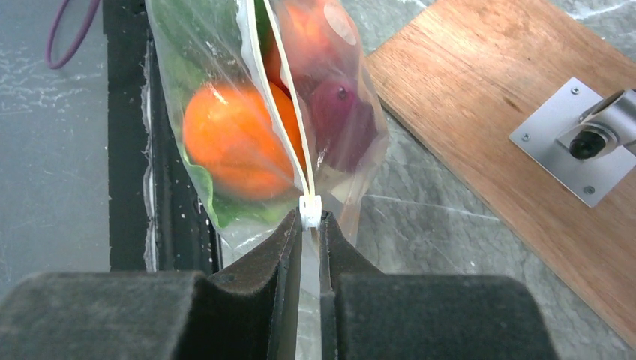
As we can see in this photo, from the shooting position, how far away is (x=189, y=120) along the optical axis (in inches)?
6.88

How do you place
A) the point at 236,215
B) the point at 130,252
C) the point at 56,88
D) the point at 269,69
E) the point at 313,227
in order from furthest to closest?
1. the point at 56,88
2. the point at 130,252
3. the point at 236,215
4. the point at 269,69
5. the point at 313,227

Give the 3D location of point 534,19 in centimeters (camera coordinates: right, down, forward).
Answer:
(23.7, -17.9, 36.2)

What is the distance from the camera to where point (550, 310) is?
0.30 m

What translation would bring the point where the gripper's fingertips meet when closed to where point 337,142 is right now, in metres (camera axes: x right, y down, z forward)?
(0.013, -0.038, 0.024)

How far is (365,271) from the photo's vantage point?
80 mm

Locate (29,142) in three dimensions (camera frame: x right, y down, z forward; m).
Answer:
(-0.367, -0.044, 0.401)

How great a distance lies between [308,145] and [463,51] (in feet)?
0.99

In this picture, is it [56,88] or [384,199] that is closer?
[384,199]

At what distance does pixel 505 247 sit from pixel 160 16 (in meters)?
0.34

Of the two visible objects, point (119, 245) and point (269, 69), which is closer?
point (269, 69)

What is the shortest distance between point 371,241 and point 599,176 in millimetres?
228

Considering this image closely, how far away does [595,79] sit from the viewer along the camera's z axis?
337 mm

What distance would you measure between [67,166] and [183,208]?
16.1 centimetres

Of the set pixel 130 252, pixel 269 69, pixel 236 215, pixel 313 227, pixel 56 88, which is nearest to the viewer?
pixel 313 227

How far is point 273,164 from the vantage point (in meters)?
0.16

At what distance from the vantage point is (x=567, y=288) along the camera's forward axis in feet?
0.99

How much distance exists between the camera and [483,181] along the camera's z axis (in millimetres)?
324

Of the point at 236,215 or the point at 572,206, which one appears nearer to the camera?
the point at 236,215

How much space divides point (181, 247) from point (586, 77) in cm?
46.7

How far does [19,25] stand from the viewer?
0.45 meters

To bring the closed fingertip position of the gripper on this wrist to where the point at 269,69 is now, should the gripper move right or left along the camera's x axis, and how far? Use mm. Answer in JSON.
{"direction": "left", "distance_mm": 18}

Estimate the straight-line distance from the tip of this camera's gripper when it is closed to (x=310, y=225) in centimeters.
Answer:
2.6

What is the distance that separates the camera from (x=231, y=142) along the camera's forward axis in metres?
0.17

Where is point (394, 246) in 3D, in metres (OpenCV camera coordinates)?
(0.072, 0.069, 0.329)

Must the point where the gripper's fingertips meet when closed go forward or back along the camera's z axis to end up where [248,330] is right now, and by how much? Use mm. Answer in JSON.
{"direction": "back", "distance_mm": 102}

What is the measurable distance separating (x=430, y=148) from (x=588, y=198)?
15.2 cm
